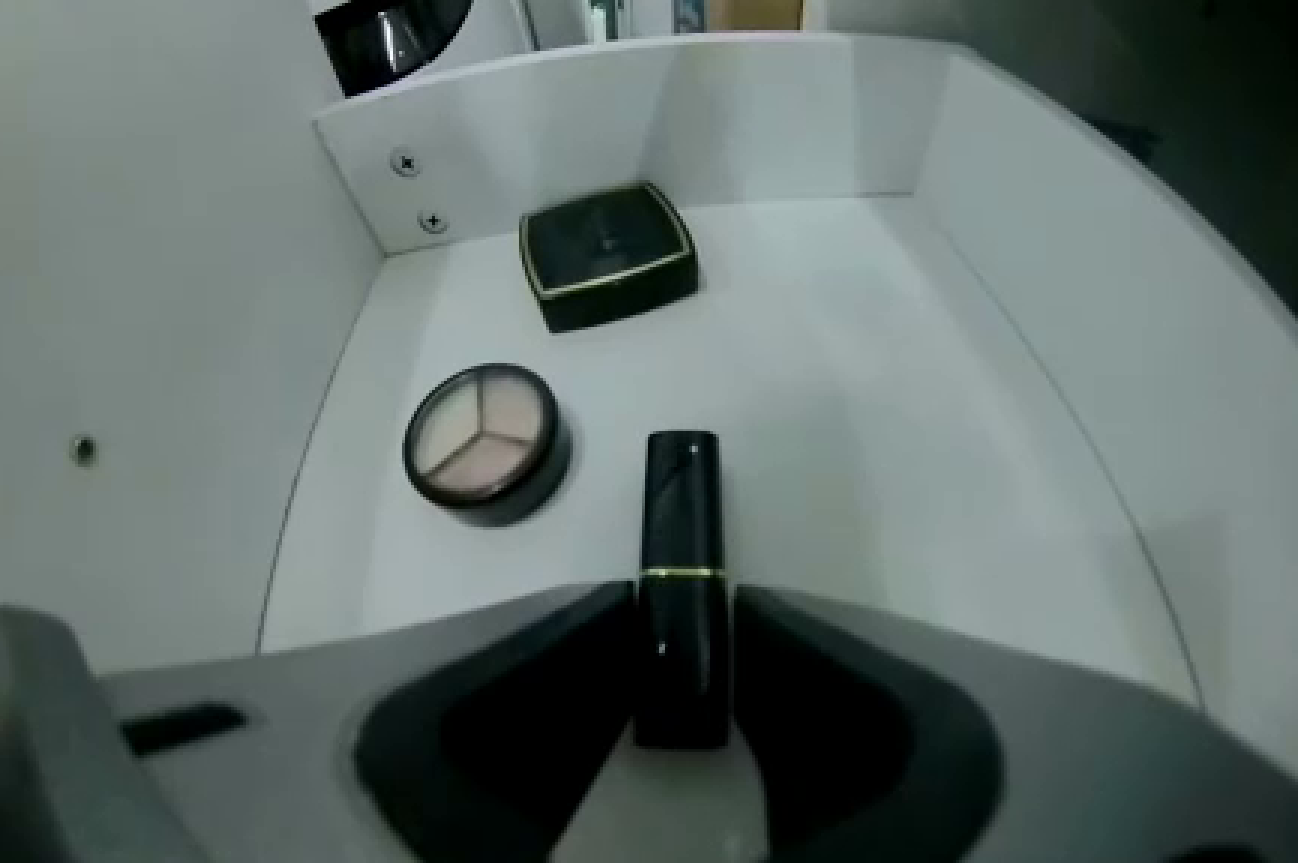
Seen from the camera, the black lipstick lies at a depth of 12 centimeters.
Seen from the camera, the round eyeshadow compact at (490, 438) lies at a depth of 13 centimeters.
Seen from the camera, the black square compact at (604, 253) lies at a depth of 17 centimeters.
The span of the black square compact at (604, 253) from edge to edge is 6 centimeters.
